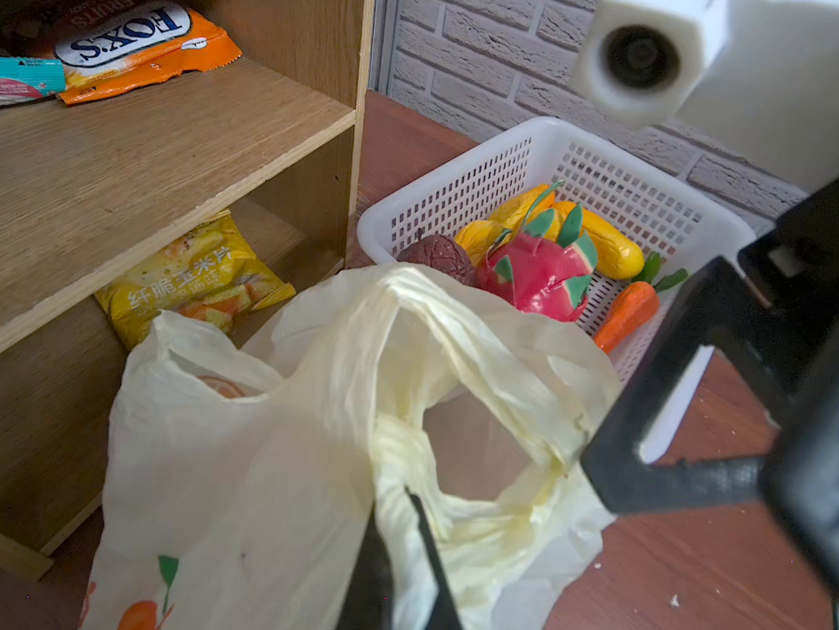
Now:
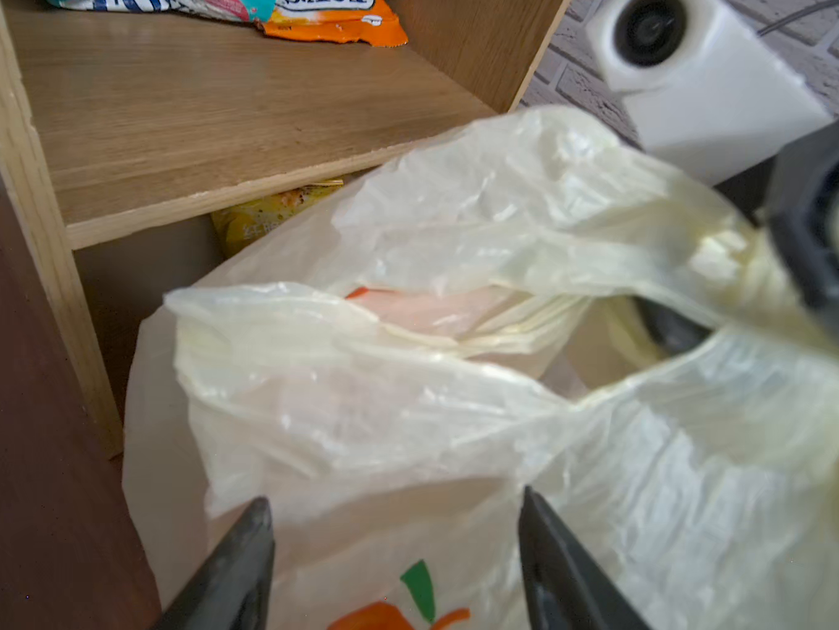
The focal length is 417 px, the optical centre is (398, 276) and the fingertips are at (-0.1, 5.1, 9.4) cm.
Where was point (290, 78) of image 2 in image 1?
[102, 147]
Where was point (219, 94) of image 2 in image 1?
[11, 200]
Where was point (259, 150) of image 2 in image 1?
[60, 254]
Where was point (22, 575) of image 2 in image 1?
out of view
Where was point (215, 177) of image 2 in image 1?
[6, 308]
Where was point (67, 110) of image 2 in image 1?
out of view
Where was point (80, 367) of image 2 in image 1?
out of view
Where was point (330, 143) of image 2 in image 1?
[146, 215]
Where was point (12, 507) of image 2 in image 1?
out of view
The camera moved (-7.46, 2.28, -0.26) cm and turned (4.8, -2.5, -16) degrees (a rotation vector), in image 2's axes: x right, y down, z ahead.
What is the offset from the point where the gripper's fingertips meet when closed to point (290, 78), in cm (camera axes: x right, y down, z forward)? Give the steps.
Match in image 1: (102, 147)
Lens distortion: small
Without the rotation = (102, 147) rotated by (-4.8, 2.5, 16) degrees = (175, 118)
Shift in x = 175 - 290 = -115 px
Pixels from centre = 175 - 398 = -223 px
Depth = (focal length × move right - pixels from centre × move ahead) / shift = (417 × (-7.46) - (-223) × (-0.26)) / (-115) = (-3110.82 - 57.98) / (-115) = -3168.8 / (-115) = 27.6 cm
Right of the camera ≈ -7.1 cm
Down from the camera ≈ -12.3 cm
From the fingertips = (right, down, depth) - fingertips = (-7.1, -12.3, 27.6) - (-0.1, 5.1, 9.4) = (-7.0, -17.4, 18.2) cm
Between the fingers? no
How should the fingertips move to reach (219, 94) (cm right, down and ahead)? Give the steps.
Match in image 1: (11, 200)
Lens distortion: small
Without the rotation = (11, 200) rotated by (-4.8, 2.5, 16) degrees = (80, 142)
Shift in x = 80 - 219 = -139 px
Pixels from centre = 80 - 398 = -318 px
Depth = (focal length × move right - pixels from centre × move ahead) / shift = (417 × (-7.46) - (-318) × (-0.26)) / (-139) = (-3110.82 - 82.68) / (-139) = -3193.5 / (-139) = 23.0 cm
Right of the camera ≈ -9.9 cm
Down from the camera ≈ -9.4 cm
From the fingertips = (right, down, depth) - fingertips = (-9.9, -9.4, 23.0) - (-0.1, 5.1, 9.4) = (-9.8, -14.5, 13.6) cm
Between the fingers? no
